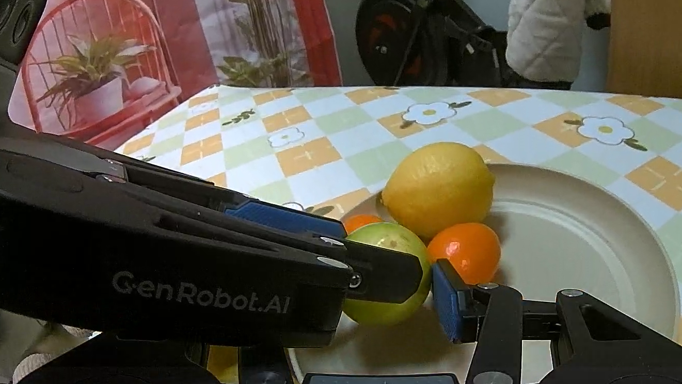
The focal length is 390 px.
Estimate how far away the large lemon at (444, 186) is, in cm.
22.2
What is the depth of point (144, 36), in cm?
79.5
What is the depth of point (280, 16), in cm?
101.4
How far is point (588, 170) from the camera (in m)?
0.267
